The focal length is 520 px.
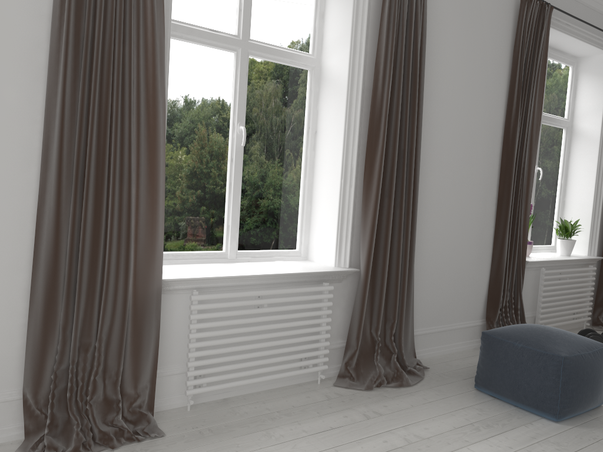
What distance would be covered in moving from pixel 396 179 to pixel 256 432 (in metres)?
1.70

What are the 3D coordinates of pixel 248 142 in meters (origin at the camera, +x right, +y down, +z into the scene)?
(-0.32, -0.50, 3.16)

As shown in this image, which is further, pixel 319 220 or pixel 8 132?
pixel 319 220

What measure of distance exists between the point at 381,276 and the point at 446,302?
894mm

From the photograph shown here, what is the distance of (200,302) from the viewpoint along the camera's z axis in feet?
8.81

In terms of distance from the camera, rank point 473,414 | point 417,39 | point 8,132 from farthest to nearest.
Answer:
1. point 417,39
2. point 473,414
3. point 8,132

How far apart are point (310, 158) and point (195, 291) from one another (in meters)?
1.26

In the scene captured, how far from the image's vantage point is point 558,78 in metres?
5.05

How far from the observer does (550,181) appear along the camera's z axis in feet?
16.9

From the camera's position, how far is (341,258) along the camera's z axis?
127 inches

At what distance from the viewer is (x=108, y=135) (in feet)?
7.28

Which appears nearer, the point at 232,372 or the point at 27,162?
the point at 27,162

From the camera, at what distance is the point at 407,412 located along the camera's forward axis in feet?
9.11

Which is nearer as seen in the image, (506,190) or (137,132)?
(137,132)

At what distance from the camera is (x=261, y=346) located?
279 centimetres

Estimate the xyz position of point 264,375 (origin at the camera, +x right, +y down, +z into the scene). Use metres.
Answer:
(-0.21, 0.85, 2.95)

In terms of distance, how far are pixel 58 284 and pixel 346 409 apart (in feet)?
5.12

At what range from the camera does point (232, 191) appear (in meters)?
3.09

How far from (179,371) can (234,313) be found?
1.30ft

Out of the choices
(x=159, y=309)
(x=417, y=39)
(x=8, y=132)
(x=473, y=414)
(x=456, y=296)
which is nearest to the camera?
(x=8, y=132)

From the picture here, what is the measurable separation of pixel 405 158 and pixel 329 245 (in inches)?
28.1

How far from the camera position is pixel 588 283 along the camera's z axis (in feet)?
15.8

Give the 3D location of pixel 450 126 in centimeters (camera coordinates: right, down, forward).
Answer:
(104, -70, 367)
